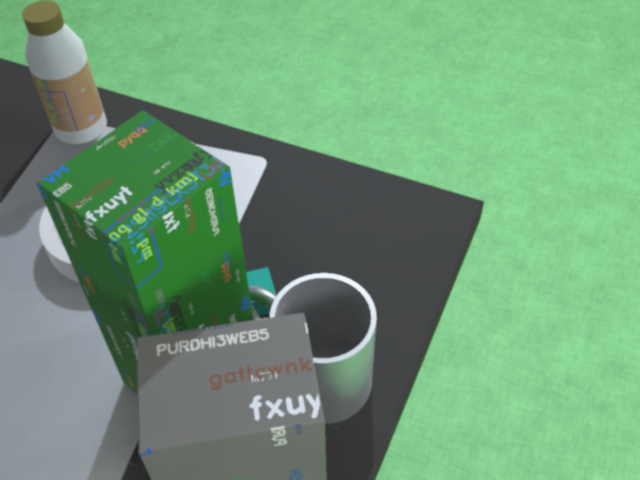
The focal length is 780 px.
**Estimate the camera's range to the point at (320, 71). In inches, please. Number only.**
70.6

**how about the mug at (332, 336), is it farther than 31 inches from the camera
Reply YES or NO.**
NO

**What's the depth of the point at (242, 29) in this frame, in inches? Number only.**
74.7

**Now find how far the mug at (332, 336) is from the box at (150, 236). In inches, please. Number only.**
8.7

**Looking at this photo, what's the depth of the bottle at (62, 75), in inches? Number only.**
25.5

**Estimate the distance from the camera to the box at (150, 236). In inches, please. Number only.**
14.7

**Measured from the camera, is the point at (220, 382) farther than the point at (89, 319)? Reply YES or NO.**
NO

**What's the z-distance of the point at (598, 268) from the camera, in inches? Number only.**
56.2

